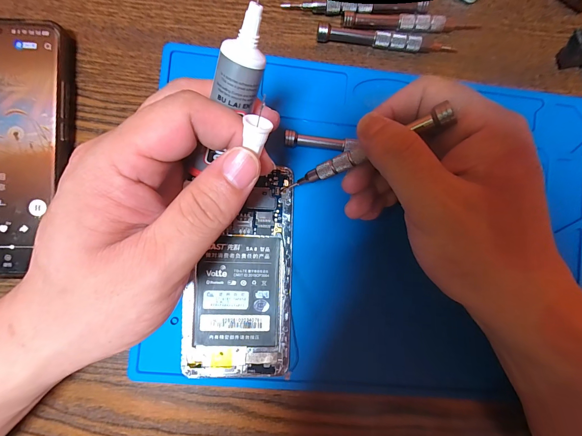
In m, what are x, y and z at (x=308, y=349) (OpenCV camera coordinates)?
(0.012, 0.092, 0.197)

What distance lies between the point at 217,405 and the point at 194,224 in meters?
0.152

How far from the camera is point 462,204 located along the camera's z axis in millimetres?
118

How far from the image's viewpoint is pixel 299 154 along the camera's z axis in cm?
20.1

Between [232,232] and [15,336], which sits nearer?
[15,336]

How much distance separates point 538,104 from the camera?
215 millimetres

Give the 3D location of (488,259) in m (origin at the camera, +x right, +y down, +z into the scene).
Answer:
(0.083, 0.017, 0.119)

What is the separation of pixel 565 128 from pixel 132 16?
0.325 metres

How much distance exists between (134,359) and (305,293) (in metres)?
0.122

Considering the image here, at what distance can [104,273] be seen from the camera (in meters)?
0.102

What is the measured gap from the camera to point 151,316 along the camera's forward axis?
4.54 inches

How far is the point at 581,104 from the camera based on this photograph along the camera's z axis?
21.7 centimetres

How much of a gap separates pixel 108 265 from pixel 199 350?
0.111 metres

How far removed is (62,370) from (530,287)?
20.2 centimetres

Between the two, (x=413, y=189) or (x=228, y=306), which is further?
(x=228, y=306)

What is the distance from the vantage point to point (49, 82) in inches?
7.09

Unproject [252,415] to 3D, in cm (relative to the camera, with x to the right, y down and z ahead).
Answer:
(-2.6, 13.6, 19.5)

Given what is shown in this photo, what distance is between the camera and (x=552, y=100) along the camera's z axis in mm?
214

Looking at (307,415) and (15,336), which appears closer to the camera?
(15,336)

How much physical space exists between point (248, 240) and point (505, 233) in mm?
140

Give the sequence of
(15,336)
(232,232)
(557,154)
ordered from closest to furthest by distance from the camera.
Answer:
(15,336)
(232,232)
(557,154)

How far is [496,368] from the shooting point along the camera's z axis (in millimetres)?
184

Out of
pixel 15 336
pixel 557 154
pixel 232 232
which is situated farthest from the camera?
pixel 557 154
